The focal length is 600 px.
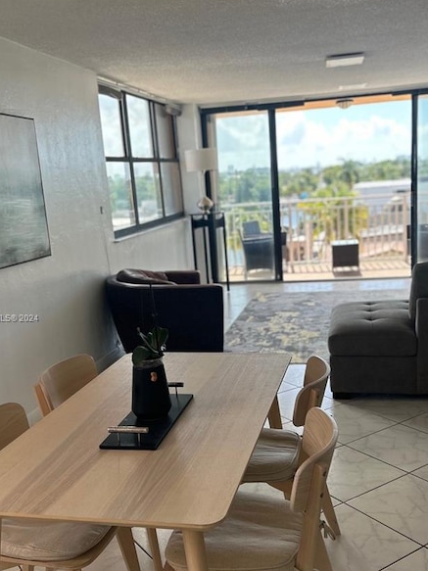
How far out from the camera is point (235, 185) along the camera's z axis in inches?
313

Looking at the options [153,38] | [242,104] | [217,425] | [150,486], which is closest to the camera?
[150,486]

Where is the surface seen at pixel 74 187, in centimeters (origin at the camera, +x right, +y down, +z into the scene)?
(-102, -71, 449)

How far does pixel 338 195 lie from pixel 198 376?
6.53m

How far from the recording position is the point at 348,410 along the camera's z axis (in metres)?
3.54

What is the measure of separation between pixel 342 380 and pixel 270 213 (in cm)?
451

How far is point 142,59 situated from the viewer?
4.50 meters

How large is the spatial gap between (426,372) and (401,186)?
4.83 meters

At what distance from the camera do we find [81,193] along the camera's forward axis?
4.60 meters

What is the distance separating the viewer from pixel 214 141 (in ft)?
25.8

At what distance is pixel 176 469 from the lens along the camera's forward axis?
153 cm

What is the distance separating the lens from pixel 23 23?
130 inches

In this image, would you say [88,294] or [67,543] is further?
[88,294]

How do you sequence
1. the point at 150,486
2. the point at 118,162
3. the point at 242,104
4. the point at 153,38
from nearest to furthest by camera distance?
1. the point at 150,486
2. the point at 153,38
3. the point at 118,162
4. the point at 242,104

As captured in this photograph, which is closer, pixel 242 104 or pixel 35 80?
pixel 35 80

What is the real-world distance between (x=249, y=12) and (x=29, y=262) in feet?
6.33

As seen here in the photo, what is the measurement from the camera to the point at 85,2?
9.88 ft

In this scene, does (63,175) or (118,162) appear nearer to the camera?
(63,175)

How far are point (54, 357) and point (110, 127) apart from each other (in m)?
2.43

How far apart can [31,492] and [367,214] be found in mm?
7390

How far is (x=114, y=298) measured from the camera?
4625mm

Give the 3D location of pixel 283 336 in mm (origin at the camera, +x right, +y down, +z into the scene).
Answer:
(603, 444, 5200)

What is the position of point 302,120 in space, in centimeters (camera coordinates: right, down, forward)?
(115, -213, 795)
